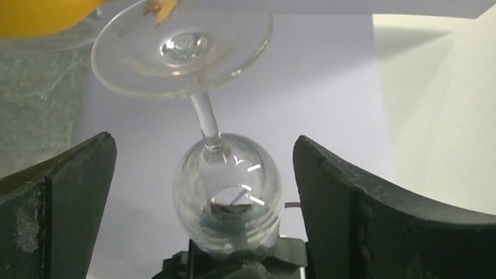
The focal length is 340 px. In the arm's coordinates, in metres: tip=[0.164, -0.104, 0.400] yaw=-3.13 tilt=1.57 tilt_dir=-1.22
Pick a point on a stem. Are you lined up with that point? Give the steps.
Stem: at (216, 147)
Spot straight below the gripper: left of the picture
Offset right in the picture: about 0.025 m
Offset up in the picture: about 0.025 m
Picture right, in the arm's axes = (cos(yaw), sin(yaw)) = (cos(-3.13), sin(-3.13)) = (-1.000, -0.012)
Picture up, in the arm's axes = (-sin(yaw), cos(yaw)) = (0.012, -1.000)
Move = offset right * picture right + offset up * picture up = 0.025 * (-1.000, -0.012) + 0.025 * (0.012, -1.000) = (-0.025, -0.025) m
Target = tip + move = (0.164, -0.104) + (-0.025, -0.025) = (0.139, -0.129) m
Length of the move = sqrt((-0.025)^2 + (-0.025)^2) = 0.035 m
Lined up (within 0.02 m)? 0.035 >= 0.02, so no
